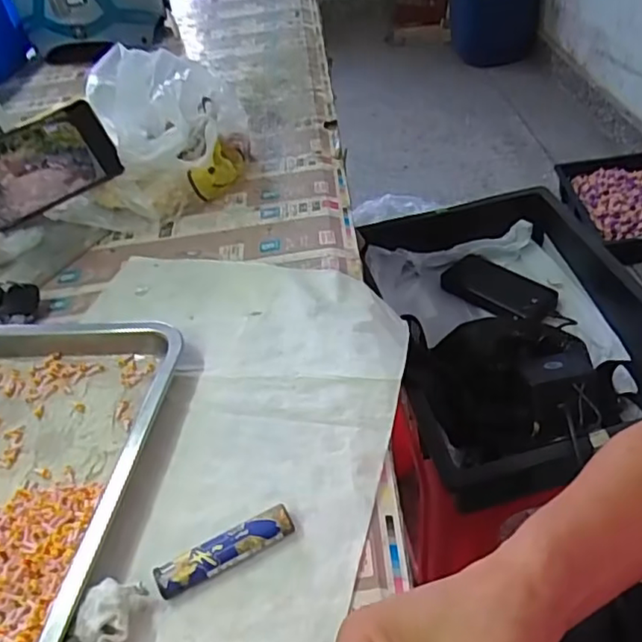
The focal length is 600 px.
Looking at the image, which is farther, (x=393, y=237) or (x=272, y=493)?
(x=393, y=237)

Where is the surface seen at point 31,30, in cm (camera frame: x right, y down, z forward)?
(-44.9, -45.4, 104.4)

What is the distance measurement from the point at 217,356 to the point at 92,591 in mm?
199

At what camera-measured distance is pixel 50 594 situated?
1.131 feet

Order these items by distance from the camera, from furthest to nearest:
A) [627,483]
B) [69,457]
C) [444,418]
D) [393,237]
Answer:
[393,237]
[444,418]
[69,457]
[627,483]

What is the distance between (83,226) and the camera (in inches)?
25.13

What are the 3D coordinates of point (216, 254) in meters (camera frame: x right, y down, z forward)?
(-0.097, -0.062, 0.594)

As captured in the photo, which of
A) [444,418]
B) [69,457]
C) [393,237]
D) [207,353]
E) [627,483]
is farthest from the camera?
[393,237]

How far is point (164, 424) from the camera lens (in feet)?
1.447

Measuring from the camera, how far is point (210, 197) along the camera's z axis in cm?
66.1

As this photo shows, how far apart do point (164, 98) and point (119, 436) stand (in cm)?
34.5

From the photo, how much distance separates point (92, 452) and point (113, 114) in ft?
1.378

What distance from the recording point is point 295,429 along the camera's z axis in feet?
1.367

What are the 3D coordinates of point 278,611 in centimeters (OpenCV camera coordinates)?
(-2.2, 15.9, 32.1)

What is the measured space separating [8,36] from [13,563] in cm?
98.1

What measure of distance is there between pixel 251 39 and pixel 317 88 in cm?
25.3

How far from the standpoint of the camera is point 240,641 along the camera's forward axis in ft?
1.031

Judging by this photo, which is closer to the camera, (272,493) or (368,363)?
(272,493)

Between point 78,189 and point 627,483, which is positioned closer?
point 627,483

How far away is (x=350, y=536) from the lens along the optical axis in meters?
0.347

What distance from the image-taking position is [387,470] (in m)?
0.384

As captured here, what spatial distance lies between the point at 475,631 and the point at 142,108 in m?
0.638

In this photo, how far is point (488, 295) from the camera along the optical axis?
0.785 meters
